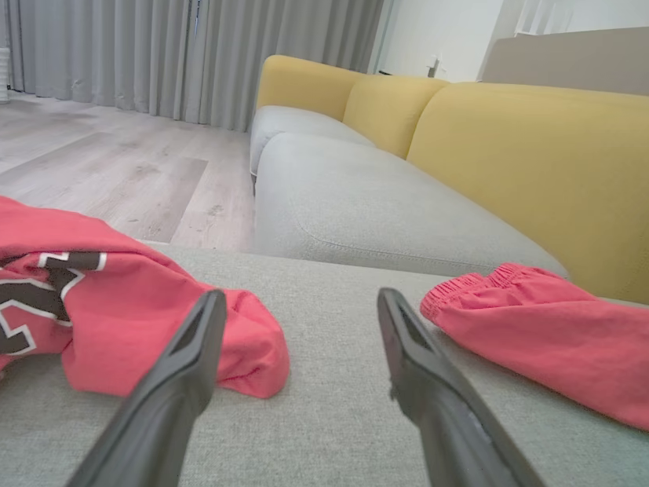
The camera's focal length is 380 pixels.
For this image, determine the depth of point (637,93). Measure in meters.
1.09 metres.
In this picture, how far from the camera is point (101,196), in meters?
1.42 metres.
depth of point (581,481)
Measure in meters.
0.22 metres.
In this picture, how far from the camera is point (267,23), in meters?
3.24 metres.
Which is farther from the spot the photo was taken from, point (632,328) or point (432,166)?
Point (432,166).
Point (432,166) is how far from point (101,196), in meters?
1.25 metres.
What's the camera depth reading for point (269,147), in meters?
1.43 metres.
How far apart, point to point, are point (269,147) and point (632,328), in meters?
1.29 metres.
